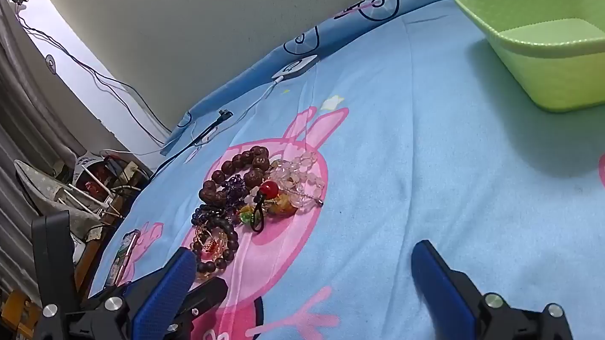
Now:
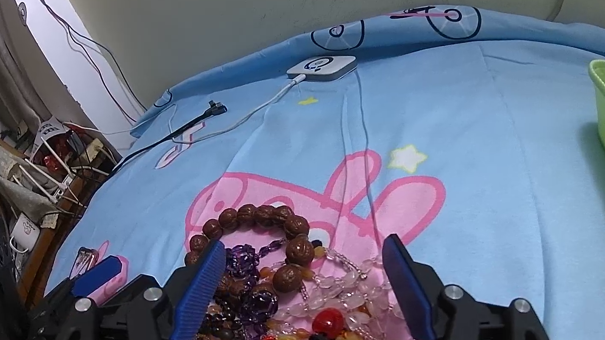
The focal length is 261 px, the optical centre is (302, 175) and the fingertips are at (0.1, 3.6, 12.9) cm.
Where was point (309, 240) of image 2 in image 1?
[268, 157]
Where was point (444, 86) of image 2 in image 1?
[370, 54]
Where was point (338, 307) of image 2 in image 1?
[275, 180]
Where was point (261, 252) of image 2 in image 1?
[244, 174]
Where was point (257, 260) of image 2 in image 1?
[241, 179]
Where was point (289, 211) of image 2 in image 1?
[258, 147]
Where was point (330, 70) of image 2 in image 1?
[298, 67]
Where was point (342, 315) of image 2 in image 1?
[276, 184]
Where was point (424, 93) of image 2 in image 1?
[354, 63]
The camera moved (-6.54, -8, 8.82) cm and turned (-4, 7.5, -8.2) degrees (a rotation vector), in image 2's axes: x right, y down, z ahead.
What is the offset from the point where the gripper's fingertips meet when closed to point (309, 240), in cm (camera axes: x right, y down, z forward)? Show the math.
In image 1: (268, 157)
Lens distortion: small
With the camera's turn undone = (268, 157) rotated by (4, -7.5, 8.2) degrees = (237, 131)
Disparity in y = 131 − 240 = -109 px
Pixels from centre = 131 − 175 = -44 px
Depth = (focal length × move down − pixels from centre × move ahead) / disparity = (261 × (-8) − (-44) × 8.82) / (-109) = (-2088 − (-388.08)) / (-109) = -1699.92 / (-109) = 15.6 cm
Right of the camera = (x − centre x) × depth / focal length = (309 − 302) × 15.6 / 261 = 0.4 cm
Down from the camera = (y − centre y) × depth / focal length = (240 − 175) × 15.6 / 261 = 3.9 cm
Offset = (right, down, depth) − fingertips = (0.4, 3.9, 15.6) − (0.1, 3.6, 12.9) = (0.3, 0.3, 2.7) cm
Between the fingers? no
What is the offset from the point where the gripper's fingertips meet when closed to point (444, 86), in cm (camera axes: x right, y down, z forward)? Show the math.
In image 1: (370, 54)
Lens distortion: too large to triangulate
Estimated depth ≈ 21.2 cm
Right of the camera ≈ 13.6 cm
Down from the camera ≈ -8.5 cm
Offset = (right, down, depth) − fingertips = (13.6, -8.5, 21.2) − (0.1, 3.6, 12.9) = (13.5, -12.1, 8.3) cm
Between the fingers? no
